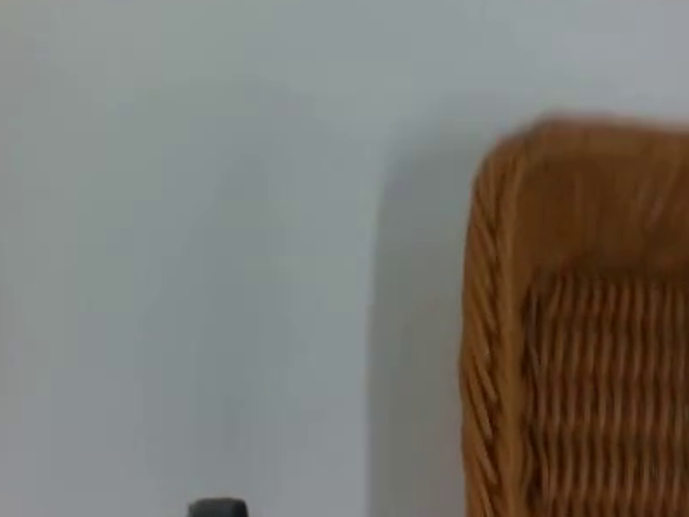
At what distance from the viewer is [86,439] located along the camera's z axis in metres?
0.36

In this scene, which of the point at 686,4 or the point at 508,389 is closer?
the point at 508,389

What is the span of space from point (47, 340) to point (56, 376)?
0.55 inches

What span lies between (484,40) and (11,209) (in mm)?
205

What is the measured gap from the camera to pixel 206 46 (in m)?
0.43

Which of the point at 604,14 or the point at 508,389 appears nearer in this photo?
the point at 508,389

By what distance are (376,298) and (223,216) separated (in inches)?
2.56

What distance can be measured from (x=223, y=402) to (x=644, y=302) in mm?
162

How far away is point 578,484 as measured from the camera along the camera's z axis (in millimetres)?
378

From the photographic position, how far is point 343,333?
387 millimetres

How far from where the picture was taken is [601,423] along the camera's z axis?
1.265 feet

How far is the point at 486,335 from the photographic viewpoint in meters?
0.35

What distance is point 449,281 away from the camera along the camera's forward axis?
40.2cm

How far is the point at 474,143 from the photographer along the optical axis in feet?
1.41

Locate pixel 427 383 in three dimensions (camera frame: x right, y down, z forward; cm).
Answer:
(3.0, 4.5, 38.4)

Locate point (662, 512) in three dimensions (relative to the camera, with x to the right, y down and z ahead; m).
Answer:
(0.109, 0.088, 0.376)

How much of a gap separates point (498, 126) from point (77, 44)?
17.1 centimetres

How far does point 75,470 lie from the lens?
35.1 centimetres

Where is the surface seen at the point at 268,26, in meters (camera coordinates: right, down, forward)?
(-0.031, -0.095, 0.438)

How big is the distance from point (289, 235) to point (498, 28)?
13.4cm
